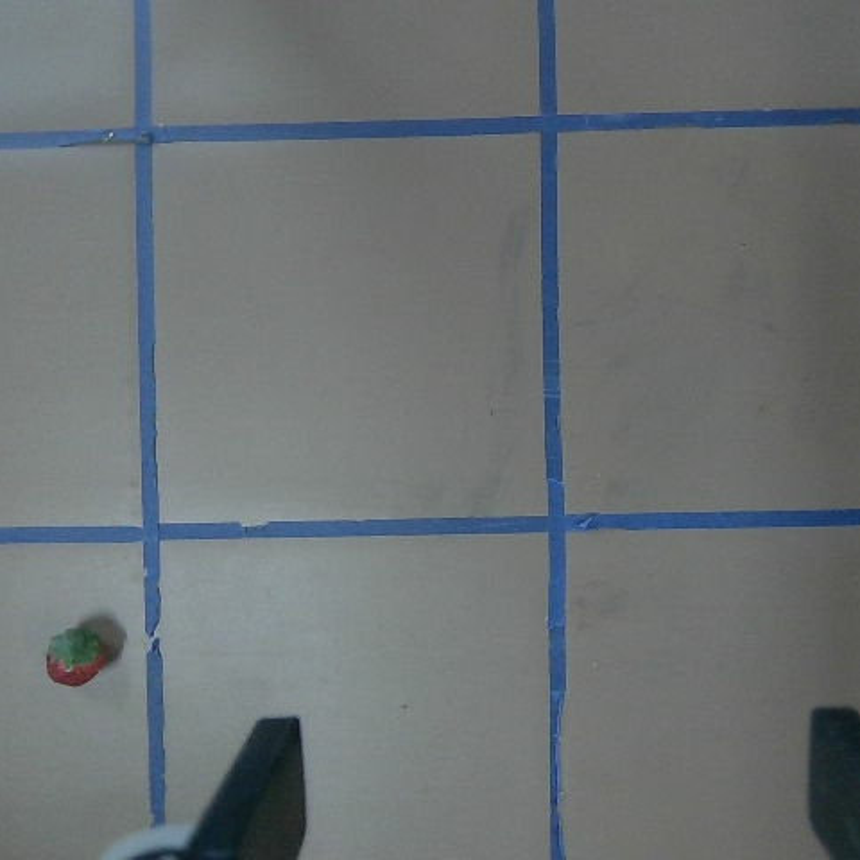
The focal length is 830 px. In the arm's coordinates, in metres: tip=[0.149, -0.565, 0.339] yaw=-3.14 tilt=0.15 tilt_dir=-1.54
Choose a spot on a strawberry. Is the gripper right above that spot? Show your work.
Strawberry: pixel (77, 654)
Where the gripper would land: (518, 552)
Error right in the picture ≈ -0.251 m
Error up in the picture ≈ -0.051 m
Picture right, in the arm's axes = (cos(yaw), sin(yaw)) = (cos(-3.14), sin(-3.14)) = (-1.000, -0.002)
Picture up, in the arm's axes = (-sin(yaw), cos(yaw)) = (0.002, -1.000)
Move = error right · picture right + error up · picture up = -0.251 · (-1.000, -0.002) + (-0.051) · (0.002, -1.000) = (0.251, 0.052) m
New position = tip + move = (0.149, -0.565) + (0.251, 0.052) = (0.400, -0.513) m
Distance to move = √(0.251² + 0.052²) = 0.256 m
Lined up (within 0.02 m)? 0.256 ≥ 0.02, so no
